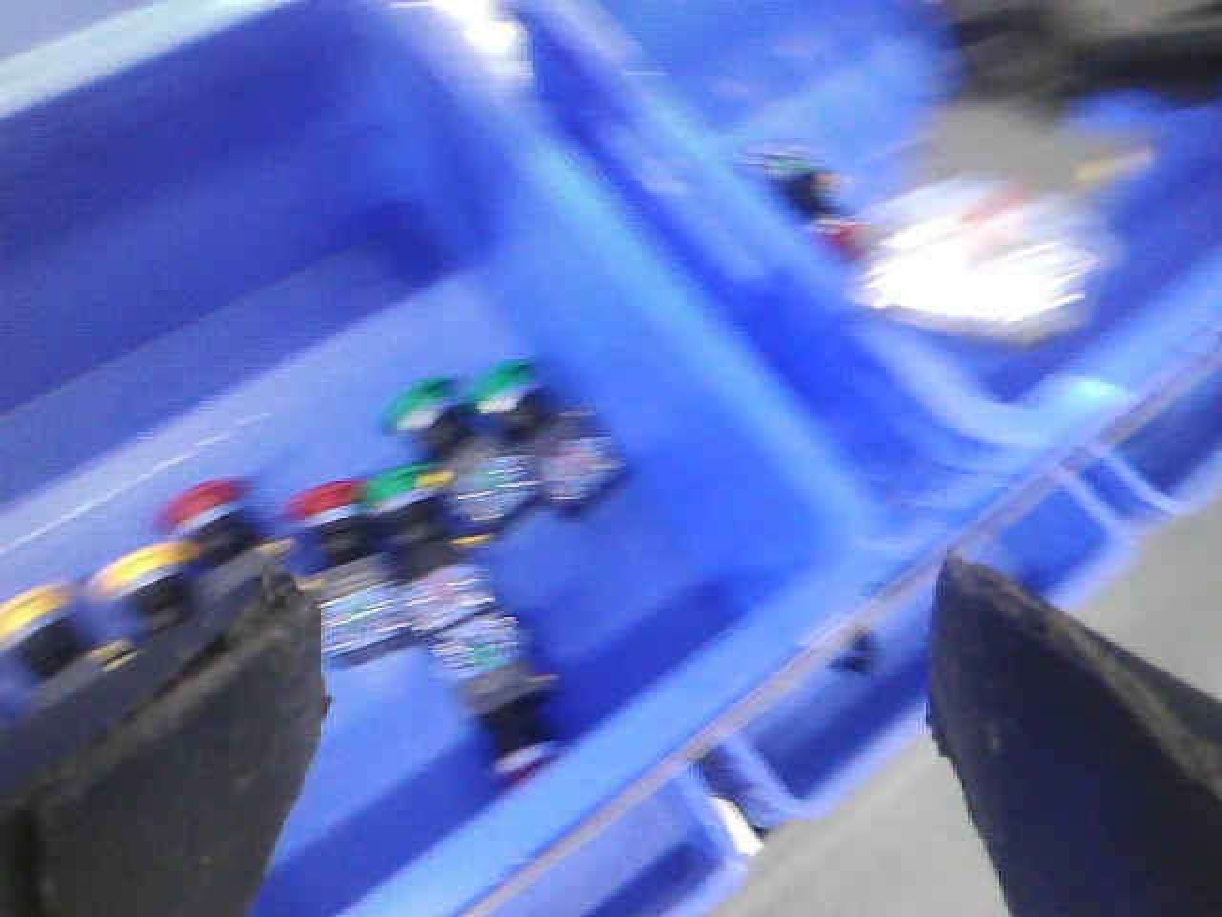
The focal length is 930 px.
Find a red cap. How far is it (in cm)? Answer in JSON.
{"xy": [325, 497], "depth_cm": 41.8}
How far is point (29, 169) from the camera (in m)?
0.36
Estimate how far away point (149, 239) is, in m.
0.43
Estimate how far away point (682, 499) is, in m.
0.41
